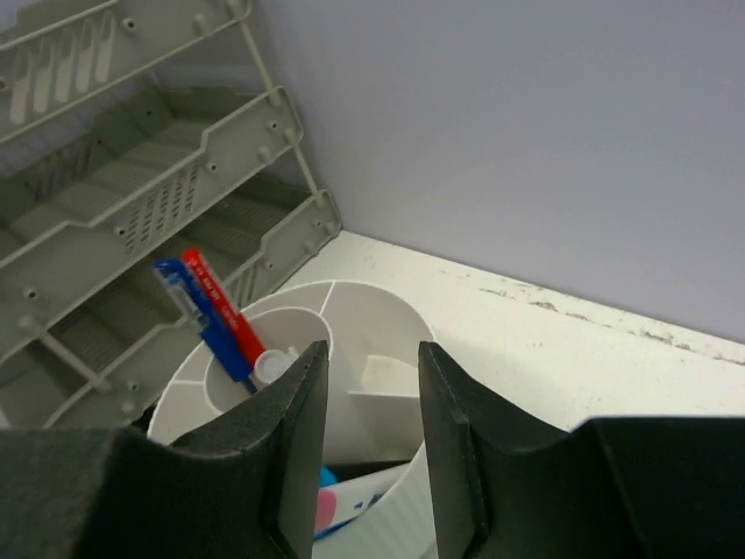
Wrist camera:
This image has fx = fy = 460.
With scissors working down from the picture's top, which of the pink-ended marker at (348, 503) or the red pen at (225, 306) do they reach first?
Answer:
The red pen.
If a perception system reported the red pen at (225, 306)'s side relative to the gripper in the camera view without error, which side would it report, right or left?
Answer:
Left.
Sweeping the white pen cup at (348, 289) closer to the red pen at (225, 306): fingers go on which side of the white pen cup at (348, 289), right or left, in the camera view?
Answer:
Right.
If the photo were mistakenly rotated 180 degrees and then flipped top-to-bottom, which side of centre would the grey stacked trays at (118, 175) be on, left or right?
Answer:
Right.
